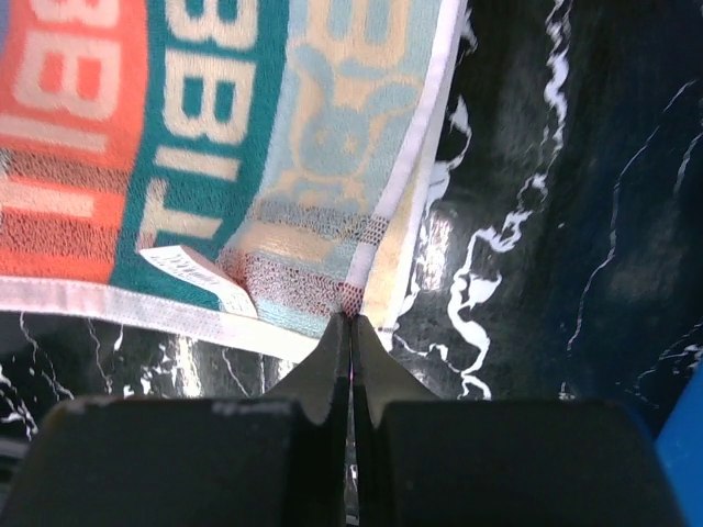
Question: Measure pixel column 545, row 394 to pixel column 679, row 328, straight line. Report lengths in cm.
Answer: about 7.4cm

Question: How much distance separates the camera from pixel column 527, row 144? Report lengths in cm.
Answer: about 18.4cm

Question: Along the viewing direction, how far away is pixel column 25, row 381? Report lengths in cm.
Answer: about 32.1cm

Question: how far away is pixel column 545, row 394 from the camera in this shot
Report lengths in cm.
Answer: about 24.2cm

Question: I need to know which is nearer the camera, pixel column 516, row 93 or pixel column 679, row 328.
Answer: pixel column 516, row 93

Question: Give me the range from the camera to pixel column 186, row 304. Report lengths in cm.
Answer: about 19.5cm

Question: 10cm: is pixel column 220, row 64 farther than that from the camera? Yes or no?
Answer: yes

Question: Pixel column 25, row 381 to pixel column 527, row 144, how far? Report lengths in cm.
Answer: about 37.8cm

